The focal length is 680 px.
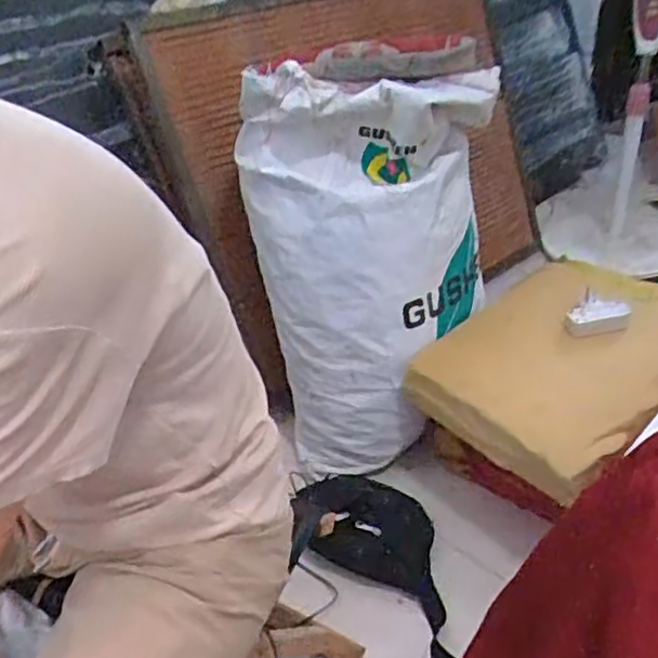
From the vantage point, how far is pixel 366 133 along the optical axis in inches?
39.41

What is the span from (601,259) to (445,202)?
0.622 meters

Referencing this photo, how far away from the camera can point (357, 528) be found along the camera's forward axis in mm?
1039

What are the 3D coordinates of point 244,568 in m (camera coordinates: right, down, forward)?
(-0.079, 0.224, 0.635)

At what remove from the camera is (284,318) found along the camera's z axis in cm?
107.9

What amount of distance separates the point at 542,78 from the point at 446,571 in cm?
138.9

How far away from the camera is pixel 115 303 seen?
47.6cm

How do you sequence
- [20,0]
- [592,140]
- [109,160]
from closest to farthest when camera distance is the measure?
[109,160] < [20,0] < [592,140]

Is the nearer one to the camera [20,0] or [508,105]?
[20,0]

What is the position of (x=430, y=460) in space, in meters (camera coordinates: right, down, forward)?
(0.170, 0.220, 1.140)

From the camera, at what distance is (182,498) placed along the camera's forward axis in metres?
0.596

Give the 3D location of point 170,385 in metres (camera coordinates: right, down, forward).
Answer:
(-0.130, 0.047, 0.558)

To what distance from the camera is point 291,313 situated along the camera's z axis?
1061mm

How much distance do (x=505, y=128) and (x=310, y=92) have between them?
3.458 feet

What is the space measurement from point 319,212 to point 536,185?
4.000 feet

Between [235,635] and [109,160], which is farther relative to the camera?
[235,635]

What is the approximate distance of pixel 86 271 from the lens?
44.9 cm

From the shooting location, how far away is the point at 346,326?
1.022m

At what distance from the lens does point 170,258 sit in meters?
0.528

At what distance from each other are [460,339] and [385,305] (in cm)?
16.3

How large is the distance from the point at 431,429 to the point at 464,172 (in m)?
0.424

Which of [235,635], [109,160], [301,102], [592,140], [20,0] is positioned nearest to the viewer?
[109,160]

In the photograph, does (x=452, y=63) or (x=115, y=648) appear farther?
(x=452, y=63)
